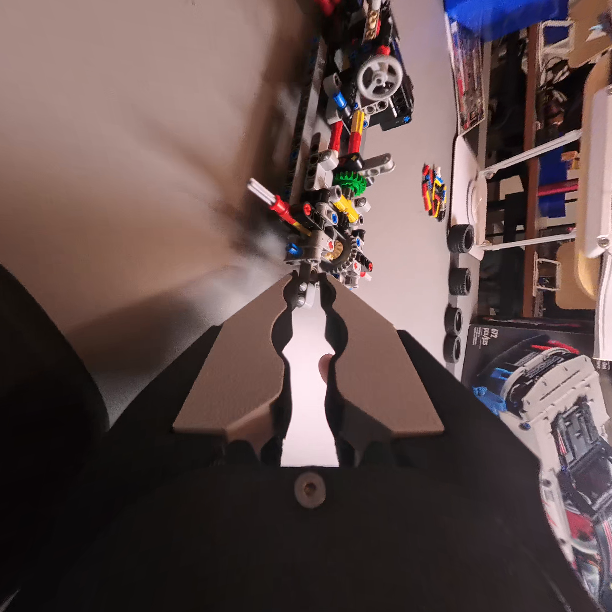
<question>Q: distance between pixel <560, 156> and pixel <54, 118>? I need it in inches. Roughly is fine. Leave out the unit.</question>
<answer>83</answer>
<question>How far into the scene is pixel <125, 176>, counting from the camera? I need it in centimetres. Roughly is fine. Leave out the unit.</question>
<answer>11</answer>
